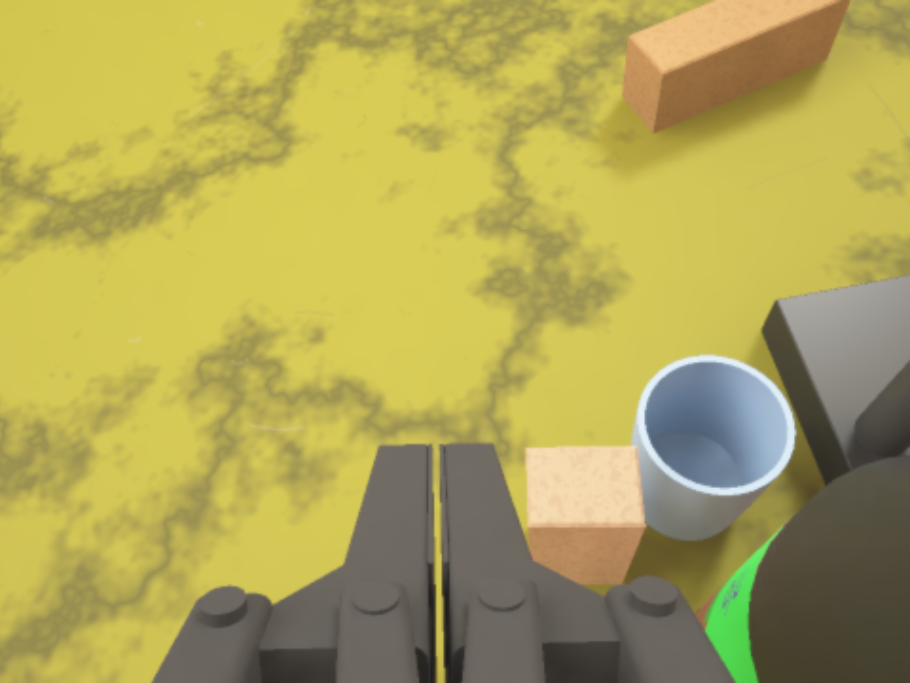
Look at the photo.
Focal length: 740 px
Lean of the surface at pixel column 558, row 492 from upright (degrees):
90
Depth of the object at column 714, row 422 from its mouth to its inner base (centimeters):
4.7
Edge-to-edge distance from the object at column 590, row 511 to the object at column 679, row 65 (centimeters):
16.8
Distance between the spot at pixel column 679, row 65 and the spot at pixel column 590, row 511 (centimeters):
19.4
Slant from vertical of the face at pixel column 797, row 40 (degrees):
0
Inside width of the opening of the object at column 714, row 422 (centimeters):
3.6
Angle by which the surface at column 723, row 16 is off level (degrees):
0
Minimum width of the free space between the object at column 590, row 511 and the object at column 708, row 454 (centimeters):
0.5
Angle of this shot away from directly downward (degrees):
30
